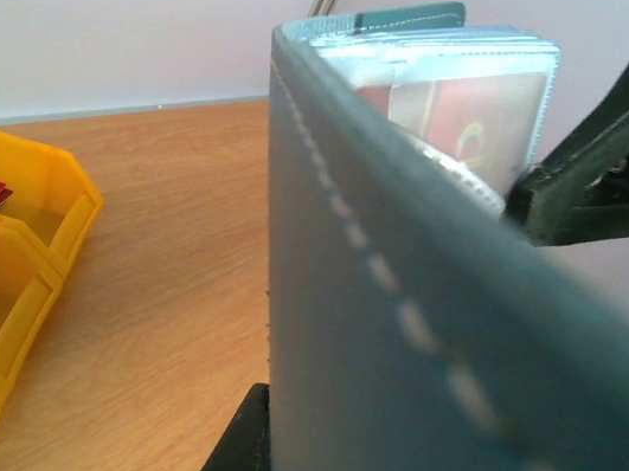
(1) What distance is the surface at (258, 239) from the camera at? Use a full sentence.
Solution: The image puts the surface at (258, 239) at a depth of 23.5 inches.
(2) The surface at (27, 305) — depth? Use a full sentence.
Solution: From the lens, the surface at (27, 305) is about 14.0 inches away.
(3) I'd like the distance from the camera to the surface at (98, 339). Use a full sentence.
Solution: The z-distance from the camera to the surface at (98, 339) is 16.0 inches.
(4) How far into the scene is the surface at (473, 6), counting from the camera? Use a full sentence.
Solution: The depth at the surface at (473, 6) is 28.1 inches.
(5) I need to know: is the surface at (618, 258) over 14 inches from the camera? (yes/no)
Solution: Yes.
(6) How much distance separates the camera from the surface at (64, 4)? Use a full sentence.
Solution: From the lens, the surface at (64, 4) is about 21.2 inches away.
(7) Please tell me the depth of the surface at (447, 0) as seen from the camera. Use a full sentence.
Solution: The surface at (447, 0) is at a depth of 28.9 inches.
